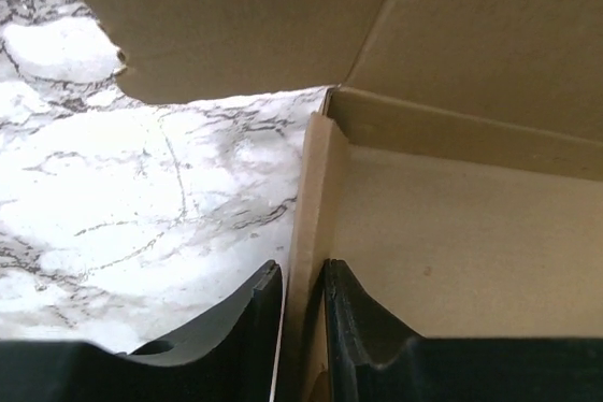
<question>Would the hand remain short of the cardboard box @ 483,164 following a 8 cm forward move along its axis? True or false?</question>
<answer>false</answer>
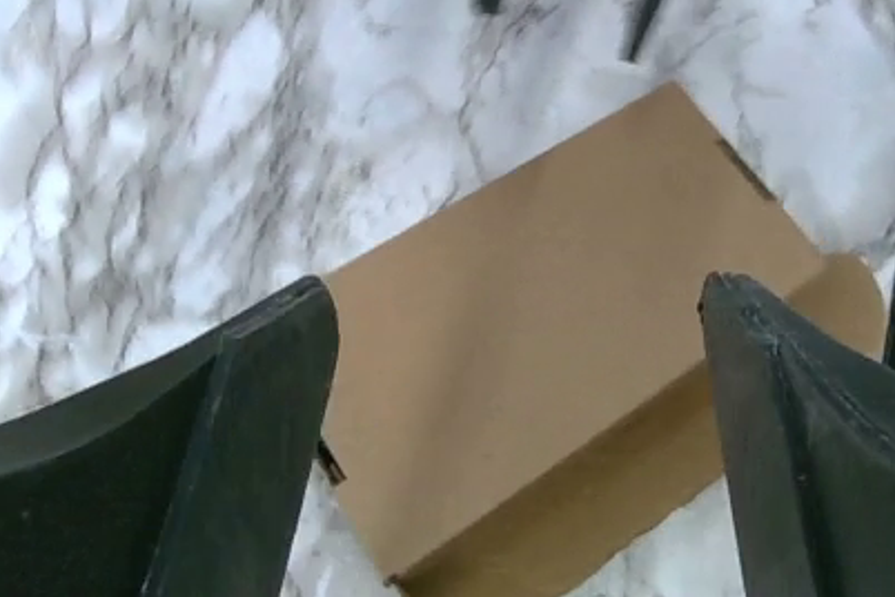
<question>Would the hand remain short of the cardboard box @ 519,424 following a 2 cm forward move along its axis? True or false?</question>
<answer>true</answer>
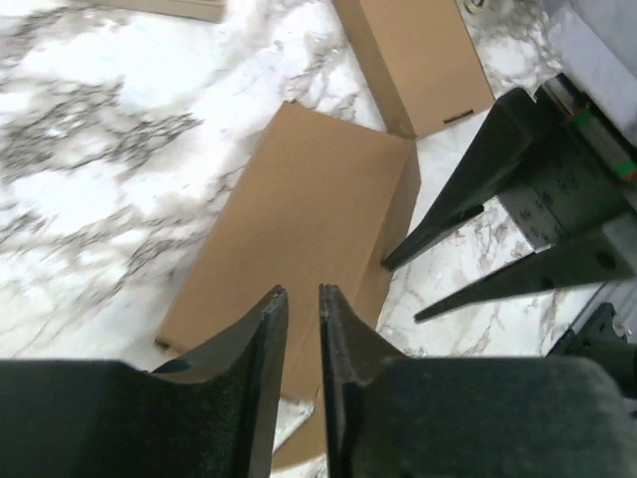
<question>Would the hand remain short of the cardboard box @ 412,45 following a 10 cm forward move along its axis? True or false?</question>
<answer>true</answer>
